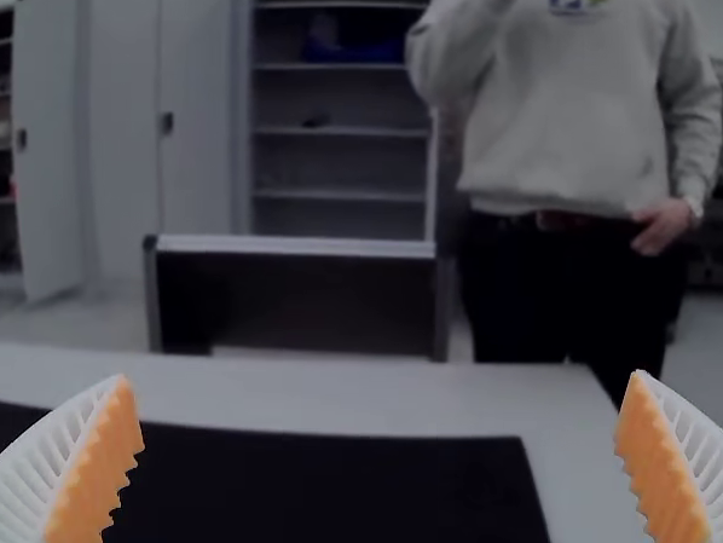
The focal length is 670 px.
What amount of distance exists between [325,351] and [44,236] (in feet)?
8.004

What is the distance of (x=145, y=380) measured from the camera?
104.3 cm

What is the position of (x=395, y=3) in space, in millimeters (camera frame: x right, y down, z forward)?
(184, -1468, 3378)

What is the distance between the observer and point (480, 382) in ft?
3.498

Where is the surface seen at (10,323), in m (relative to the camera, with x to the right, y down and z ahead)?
(-1.968, 0.278, 3.242)

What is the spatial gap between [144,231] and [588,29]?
10.137 ft

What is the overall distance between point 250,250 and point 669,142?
1025mm

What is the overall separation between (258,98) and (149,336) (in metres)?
2.288

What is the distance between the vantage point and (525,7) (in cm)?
103.0

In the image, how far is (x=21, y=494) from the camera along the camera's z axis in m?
0.087

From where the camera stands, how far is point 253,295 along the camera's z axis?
5.513 ft

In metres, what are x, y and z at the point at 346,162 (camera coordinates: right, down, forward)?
(-0.087, -0.620, 3.784)

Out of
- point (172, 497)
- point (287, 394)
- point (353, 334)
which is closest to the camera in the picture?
point (172, 497)

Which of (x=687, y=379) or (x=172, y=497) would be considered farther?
(x=687, y=379)

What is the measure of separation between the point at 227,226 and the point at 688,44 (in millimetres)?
2845

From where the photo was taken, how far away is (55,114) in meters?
3.290

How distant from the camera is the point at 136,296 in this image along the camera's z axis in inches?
145.86

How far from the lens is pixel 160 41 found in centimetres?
330.0

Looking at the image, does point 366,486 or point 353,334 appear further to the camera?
point 353,334

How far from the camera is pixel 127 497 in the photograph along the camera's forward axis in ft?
2.328

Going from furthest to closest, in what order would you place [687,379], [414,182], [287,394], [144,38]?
[414,182] → [144,38] → [687,379] → [287,394]

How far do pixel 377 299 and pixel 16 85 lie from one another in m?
2.553

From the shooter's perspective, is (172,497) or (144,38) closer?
(172,497)
